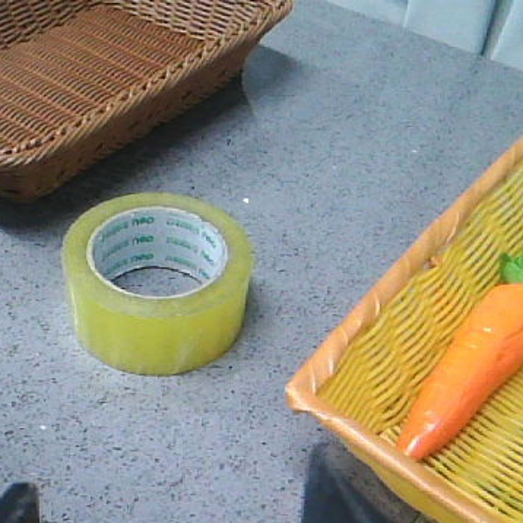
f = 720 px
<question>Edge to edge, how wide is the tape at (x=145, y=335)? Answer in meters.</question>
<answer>The width across the tape at (x=145, y=335) works out to 0.100 meters.</answer>
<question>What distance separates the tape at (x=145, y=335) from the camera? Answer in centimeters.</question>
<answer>The tape at (x=145, y=335) appears at a camera distance of 39.1 centimeters.</answer>
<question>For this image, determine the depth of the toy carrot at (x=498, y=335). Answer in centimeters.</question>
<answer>From the viewpoint of this photo, the toy carrot at (x=498, y=335) is 38.7 centimeters away.</answer>
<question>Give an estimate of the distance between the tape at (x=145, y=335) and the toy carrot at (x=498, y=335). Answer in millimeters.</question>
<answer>Going straight from the tape at (x=145, y=335) to the toy carrot at (x=498, y=335) covers 189 millimeters.</answer>
